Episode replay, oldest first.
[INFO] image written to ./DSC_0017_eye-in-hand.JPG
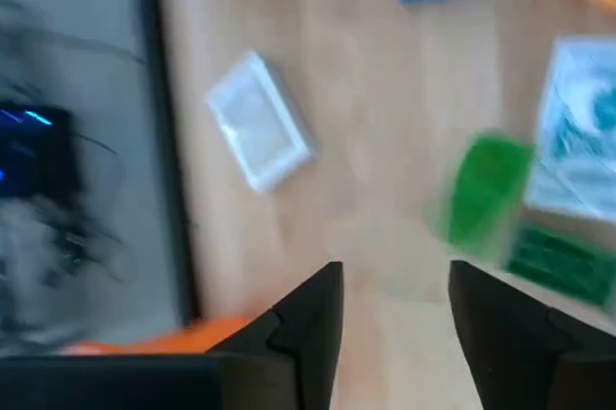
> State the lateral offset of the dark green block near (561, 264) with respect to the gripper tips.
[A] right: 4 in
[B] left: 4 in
[A]
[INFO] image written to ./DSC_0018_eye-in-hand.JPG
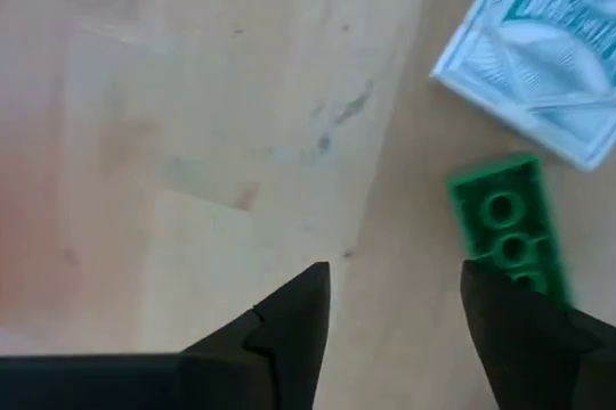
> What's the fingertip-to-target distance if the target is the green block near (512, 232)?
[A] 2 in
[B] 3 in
[A]
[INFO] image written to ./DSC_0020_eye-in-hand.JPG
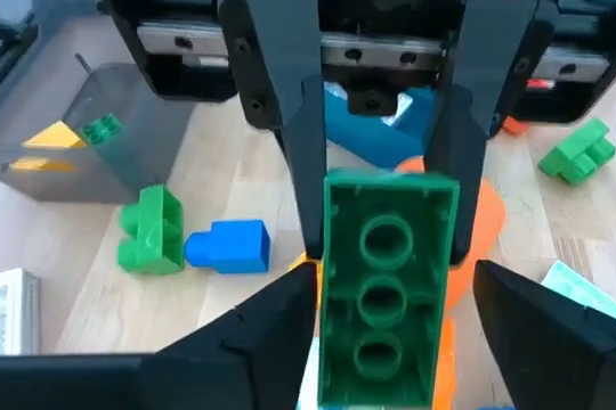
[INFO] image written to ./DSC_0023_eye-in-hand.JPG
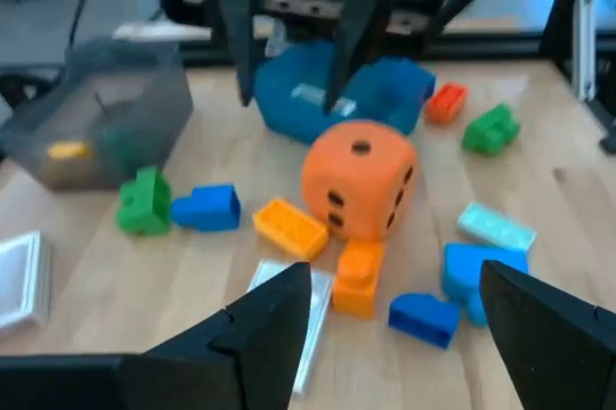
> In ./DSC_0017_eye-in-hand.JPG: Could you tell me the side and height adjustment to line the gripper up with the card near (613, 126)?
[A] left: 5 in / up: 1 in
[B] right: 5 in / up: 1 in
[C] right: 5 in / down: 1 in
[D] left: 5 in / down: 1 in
[B]
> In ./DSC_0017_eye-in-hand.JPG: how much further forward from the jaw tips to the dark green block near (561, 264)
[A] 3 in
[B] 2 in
[A]
